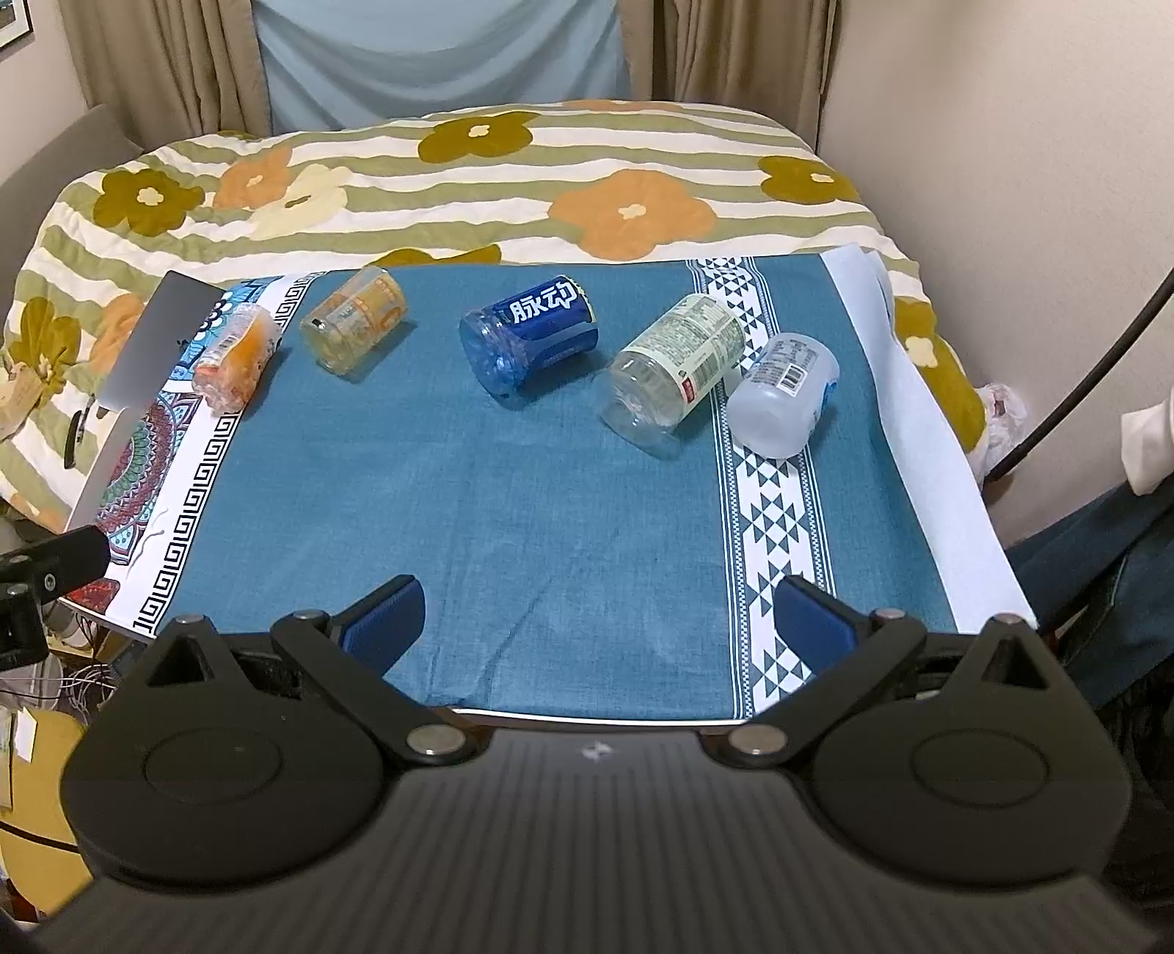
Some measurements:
Input: After turning the image a quarter turn clockwise, would the orange cup located at column 235, row 356 sit above or below the frosted white cup located at column 786, row 392?
Output: above
Input: If the blue cup located at column 529, row 337 and the frosted white cup located at column 786, row 392 traded places, would the blue cup located at column 529, row 337 then be on the left or right of the frosted white cup located at column 786, row 392 in the photo?
Output: right
Input: When the yellow cup located at column 356, row 319 is dragged toward the photo's centre, which side of it leads, right or left?
Output: right
Input: If the wrist rolled 180 degrees so the camera is upside down, would the orange cup located at column 235, row 356 show up to the right or left of the blue cup located at column 529, row 337?
Output: right
